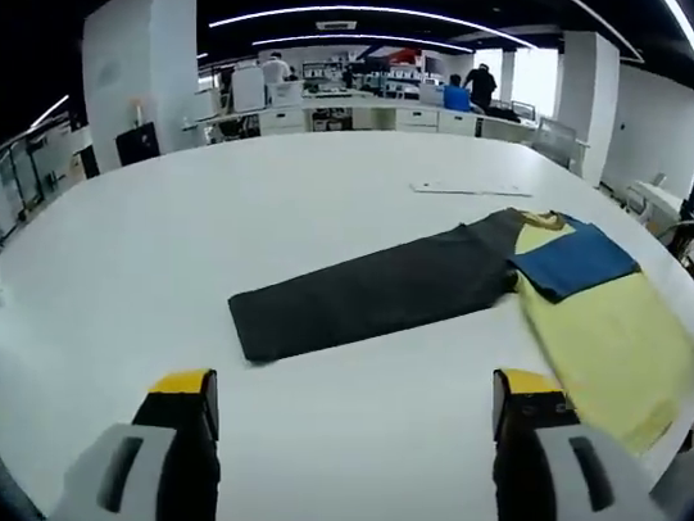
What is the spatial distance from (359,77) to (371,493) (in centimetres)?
663.8

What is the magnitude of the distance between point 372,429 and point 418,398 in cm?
4.3

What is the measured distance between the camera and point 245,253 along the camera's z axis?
1.084 ft

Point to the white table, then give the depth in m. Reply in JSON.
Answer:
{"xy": [186, 240], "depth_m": 0.359}

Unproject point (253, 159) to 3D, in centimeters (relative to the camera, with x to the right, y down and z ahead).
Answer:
(-26.0, -27.8, 68.3)

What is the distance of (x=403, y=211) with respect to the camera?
1.362 ft

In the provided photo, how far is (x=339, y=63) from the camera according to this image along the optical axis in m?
5.604

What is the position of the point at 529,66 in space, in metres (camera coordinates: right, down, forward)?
(3.938, -4.244, 3.717)

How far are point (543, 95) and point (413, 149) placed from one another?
5633 millimetres

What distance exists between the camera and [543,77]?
3456 millimetres

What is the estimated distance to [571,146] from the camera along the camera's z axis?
1.838 meters

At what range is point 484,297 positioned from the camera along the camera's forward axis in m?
0.259

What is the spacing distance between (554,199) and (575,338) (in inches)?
17.65

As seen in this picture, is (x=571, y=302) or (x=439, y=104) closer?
(x=571, y=302)

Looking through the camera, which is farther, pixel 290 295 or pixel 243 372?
pixel 290 295

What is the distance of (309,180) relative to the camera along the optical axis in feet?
1.739

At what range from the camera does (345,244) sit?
0.342 m

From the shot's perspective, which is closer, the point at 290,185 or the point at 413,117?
the point at 290,185
